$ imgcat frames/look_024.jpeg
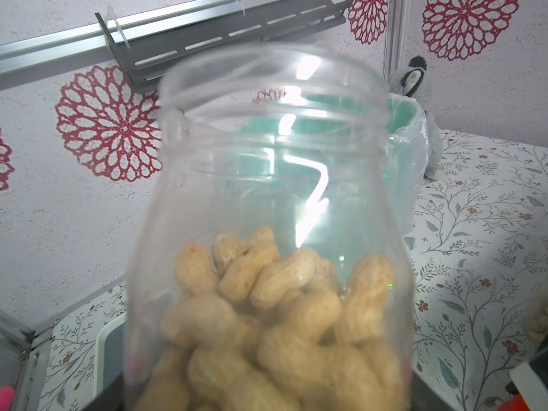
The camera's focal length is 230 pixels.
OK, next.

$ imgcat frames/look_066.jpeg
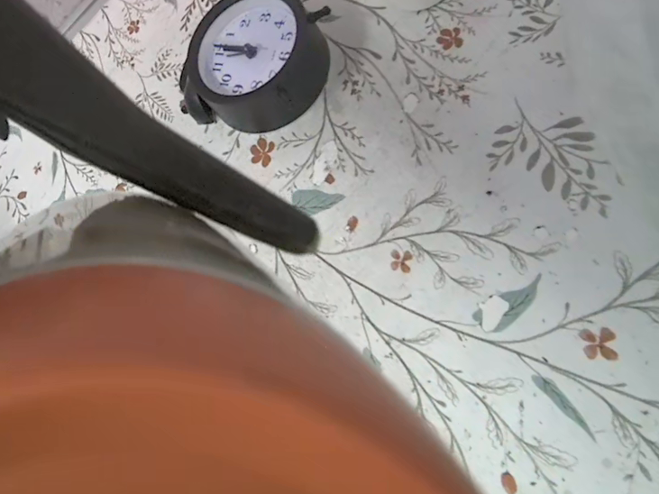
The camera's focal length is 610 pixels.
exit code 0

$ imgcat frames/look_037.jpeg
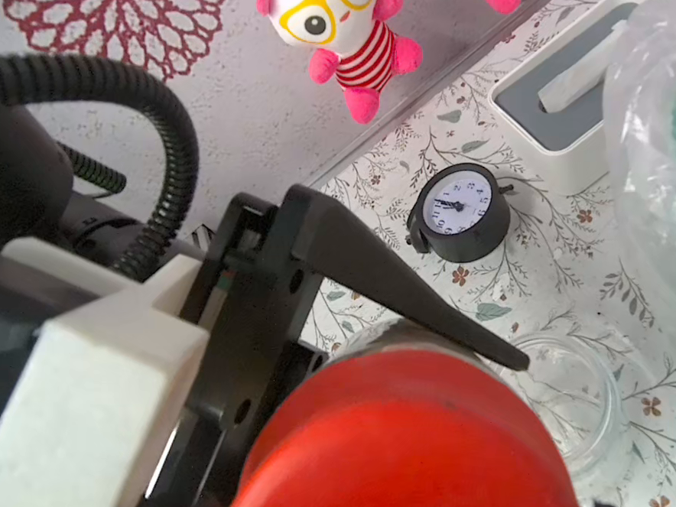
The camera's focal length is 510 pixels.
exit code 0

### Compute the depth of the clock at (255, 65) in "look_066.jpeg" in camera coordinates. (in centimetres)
38.2 cm.

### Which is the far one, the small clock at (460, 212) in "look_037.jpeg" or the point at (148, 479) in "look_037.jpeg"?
The small clock at (460, 212) in "look_037.jpeg".

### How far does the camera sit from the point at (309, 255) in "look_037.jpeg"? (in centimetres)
14.9 cm.

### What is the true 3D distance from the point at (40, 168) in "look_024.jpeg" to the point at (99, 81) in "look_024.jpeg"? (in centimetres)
17.6 cm.

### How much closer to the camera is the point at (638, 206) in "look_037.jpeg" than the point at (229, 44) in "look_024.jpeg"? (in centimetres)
28.5 cm.

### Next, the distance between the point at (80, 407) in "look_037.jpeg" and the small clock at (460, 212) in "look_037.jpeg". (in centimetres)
43.6 cm.

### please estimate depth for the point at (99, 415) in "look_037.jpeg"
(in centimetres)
8.4 cm.

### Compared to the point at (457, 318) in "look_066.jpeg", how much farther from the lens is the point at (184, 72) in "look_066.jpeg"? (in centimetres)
9.3 cm.

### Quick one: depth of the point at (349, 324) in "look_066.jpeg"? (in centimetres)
36.1 cm.

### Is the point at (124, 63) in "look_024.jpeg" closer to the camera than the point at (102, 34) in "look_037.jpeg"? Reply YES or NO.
YES.

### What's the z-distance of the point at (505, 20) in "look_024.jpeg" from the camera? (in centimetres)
55.1 cm.

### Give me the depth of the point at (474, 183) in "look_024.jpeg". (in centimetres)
51.3 cm.

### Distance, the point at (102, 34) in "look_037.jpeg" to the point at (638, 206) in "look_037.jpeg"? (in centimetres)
58.5 cm.

